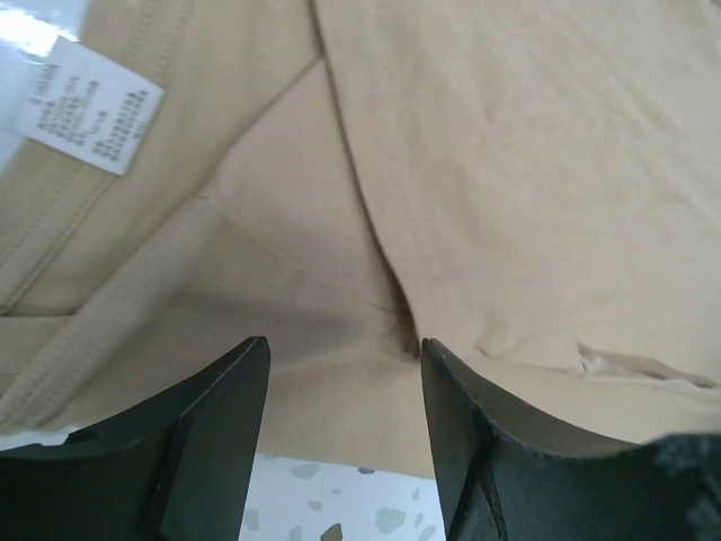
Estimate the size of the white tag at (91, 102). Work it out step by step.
Real span: about 3.2 cm
Endpoints: (66, 154), (111, 61)
Span in pixels = sqrt((111 - 66)^2 + (154 - 61)^2) = 103 px
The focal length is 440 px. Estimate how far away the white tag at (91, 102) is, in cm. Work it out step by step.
Depth = focal length * real span / span in pixels = 440 * 3.2 / 103 = 13.7 cm
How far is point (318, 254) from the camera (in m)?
0.18
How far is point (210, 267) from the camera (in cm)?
16.1
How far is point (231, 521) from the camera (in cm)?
10.5
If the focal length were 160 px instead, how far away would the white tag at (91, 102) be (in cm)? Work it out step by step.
Depth = focal length * real span / span in pixels = 160 * 3.2 / 103 = 5.0 cm
